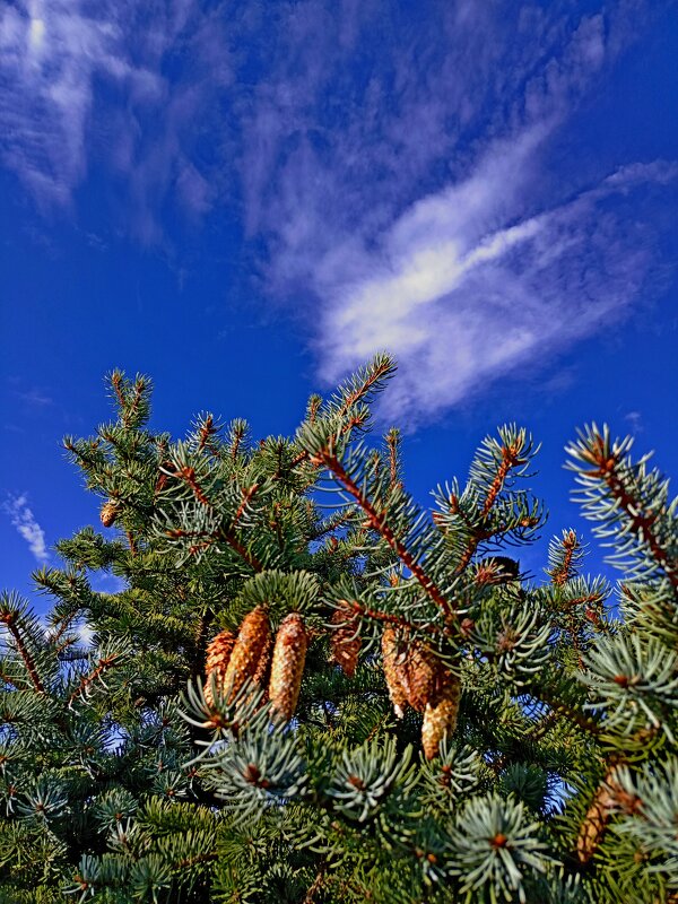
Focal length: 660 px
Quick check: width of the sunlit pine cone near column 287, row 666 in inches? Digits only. 0.9
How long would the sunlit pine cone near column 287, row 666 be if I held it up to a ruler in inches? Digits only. 3.0
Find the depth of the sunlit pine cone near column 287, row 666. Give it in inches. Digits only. 18.7
